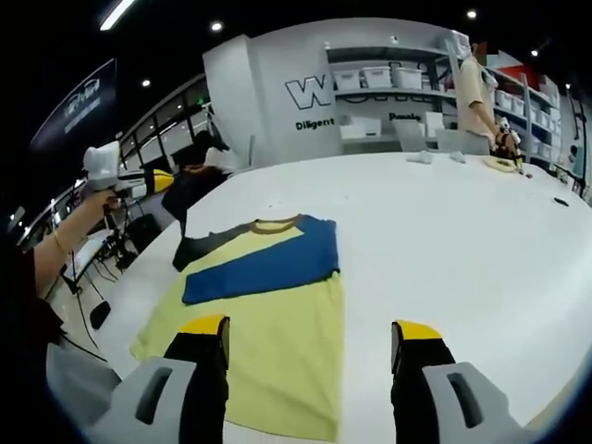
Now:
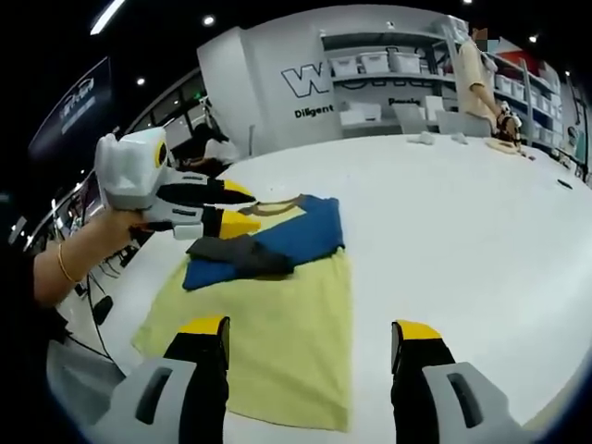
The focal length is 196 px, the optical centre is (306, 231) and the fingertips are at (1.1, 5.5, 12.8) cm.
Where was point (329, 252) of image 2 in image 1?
[325, 275]
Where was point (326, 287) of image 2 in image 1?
[321, 310]
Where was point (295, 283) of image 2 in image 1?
[291, 304]
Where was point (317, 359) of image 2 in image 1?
[310, 376]
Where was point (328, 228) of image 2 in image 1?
[325, 251]
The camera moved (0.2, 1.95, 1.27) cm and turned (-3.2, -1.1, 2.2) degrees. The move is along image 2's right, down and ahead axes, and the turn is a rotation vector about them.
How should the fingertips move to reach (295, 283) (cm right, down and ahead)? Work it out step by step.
In image 1: (291, 304)
Lens distortion: small
With the camera's turn undone = (291, 304) rotated by (3.2, 1.1, -2.2) degrees = (298, 292)
Disparity in y = 292 - 283 = 9 px, too small to triangulate
Estimated depth ≈ 26.1 cm
Right of the camera ≈ -1.5 cm
Down from the camera ≈ 7.1 cm
Offset = (right, down, depth) - fingertips = (-1.5, 7.1, 26.1) - (1.1, 5.5, 12.8) = (-2.6, 1.6, 13.3) cm
Between the fingers? no
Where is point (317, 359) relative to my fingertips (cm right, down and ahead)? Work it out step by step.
In image 1: (310, 376)
Lens distortion: too large to triangulate
Estimated depth ≈ 16.8 cm
Right of the camera ≈ 1.1 cm
Down from the camera ≈ 13.0 cm
Offset = (right, down, depth) - fingertips = (1.1, 13.0, 16.8) - (1.1, 5.5, 12.8) = (0.0, 7.5, 4.0) cm
Between the fingers? no
